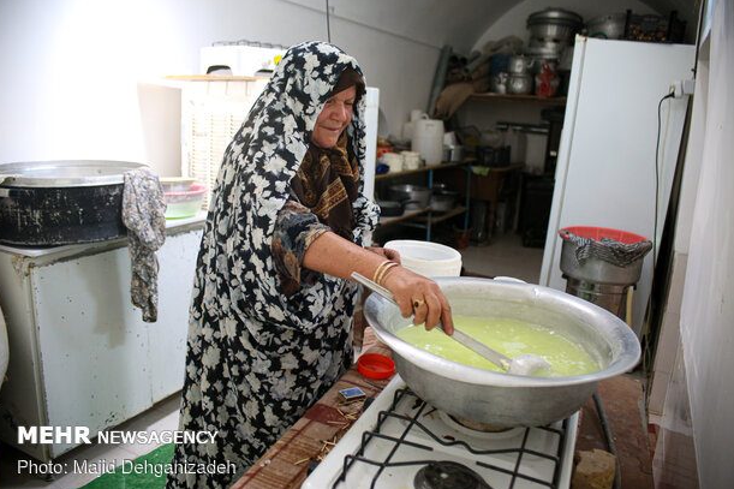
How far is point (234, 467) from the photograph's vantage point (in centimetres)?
151

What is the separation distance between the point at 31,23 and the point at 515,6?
6.47m

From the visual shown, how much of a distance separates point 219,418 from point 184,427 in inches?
6.2

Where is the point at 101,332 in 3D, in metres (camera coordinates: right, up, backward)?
(-1.22, -0.40, -2.38)

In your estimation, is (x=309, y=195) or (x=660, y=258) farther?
(x=660, y=258)

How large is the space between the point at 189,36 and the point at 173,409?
2.21 metres

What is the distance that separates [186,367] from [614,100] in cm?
332

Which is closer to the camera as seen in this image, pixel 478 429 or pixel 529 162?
pixel 478 429

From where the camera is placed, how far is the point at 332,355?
1.54 meters

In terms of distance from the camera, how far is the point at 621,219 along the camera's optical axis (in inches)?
147

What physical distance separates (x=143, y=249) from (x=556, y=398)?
2010 millimetres

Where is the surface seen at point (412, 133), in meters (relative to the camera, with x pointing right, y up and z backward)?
(0.52, 1.26, -5.92)

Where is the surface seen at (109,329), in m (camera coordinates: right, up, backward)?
(-1.20, -0.40, -2.42)

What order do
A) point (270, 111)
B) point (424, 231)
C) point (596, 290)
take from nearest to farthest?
point (270, 111), point (596, 290), point (424, 231)

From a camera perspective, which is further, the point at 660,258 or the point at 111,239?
the point at 660,258

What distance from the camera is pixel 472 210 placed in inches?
275

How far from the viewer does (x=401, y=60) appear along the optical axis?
5.80 metres

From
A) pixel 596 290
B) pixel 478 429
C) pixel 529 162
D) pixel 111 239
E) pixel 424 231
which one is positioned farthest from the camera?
pixel 529 162

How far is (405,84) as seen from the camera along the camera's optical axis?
5.99 meters

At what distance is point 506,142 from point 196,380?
22.9 feet

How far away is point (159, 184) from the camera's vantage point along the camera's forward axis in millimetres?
2368

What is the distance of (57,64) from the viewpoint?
2.57 metres

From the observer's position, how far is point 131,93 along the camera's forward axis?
116 inches
